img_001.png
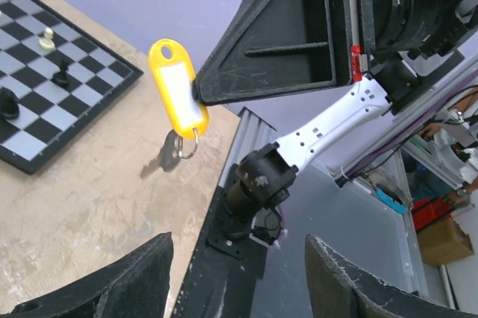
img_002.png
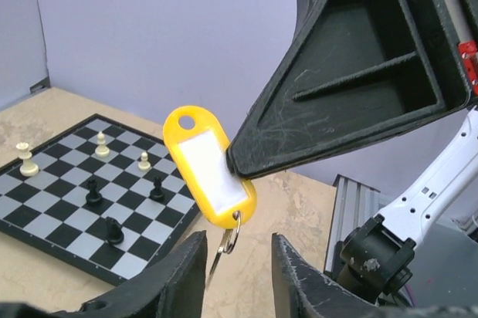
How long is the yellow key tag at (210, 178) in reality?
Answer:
It's about 47 mm long.
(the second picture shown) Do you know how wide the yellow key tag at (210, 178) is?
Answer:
About 17 mm, judging by the image.
